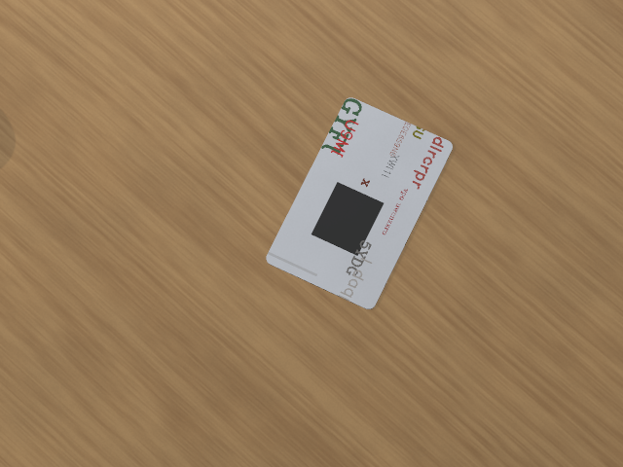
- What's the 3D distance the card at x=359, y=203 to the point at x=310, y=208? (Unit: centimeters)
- About 2 cm
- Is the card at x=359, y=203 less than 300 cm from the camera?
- Yes
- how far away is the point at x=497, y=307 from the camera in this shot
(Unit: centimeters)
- About 120 cm
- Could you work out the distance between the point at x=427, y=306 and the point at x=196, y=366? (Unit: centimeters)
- About 11 cm
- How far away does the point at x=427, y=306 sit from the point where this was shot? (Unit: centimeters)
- About 121 cm
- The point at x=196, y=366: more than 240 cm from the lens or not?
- No
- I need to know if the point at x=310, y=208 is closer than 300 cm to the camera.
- Yes
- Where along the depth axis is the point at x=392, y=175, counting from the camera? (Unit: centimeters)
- About 122 cm
